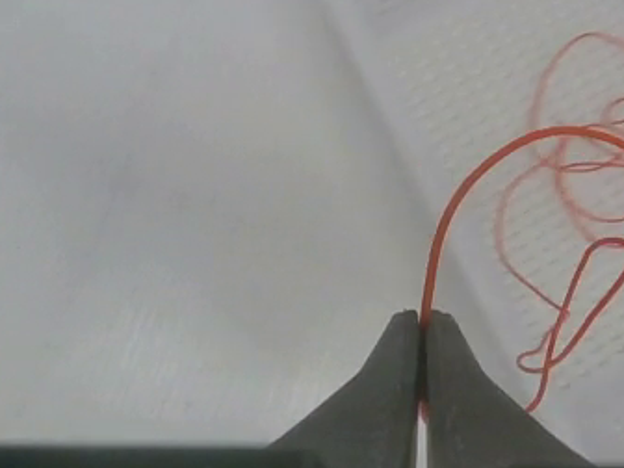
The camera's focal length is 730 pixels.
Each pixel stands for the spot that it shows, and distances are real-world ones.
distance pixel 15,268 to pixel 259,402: 16.1 centimeters
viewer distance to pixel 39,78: 46.2 centimeters
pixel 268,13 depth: 48.1 centimeters
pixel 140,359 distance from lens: 44.6 centimeters
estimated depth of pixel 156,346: 44.8 centimeters
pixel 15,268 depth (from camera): 44.7 centimeters
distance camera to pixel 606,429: 43.1 centimeters
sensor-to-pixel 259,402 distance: 44.8 centimeters
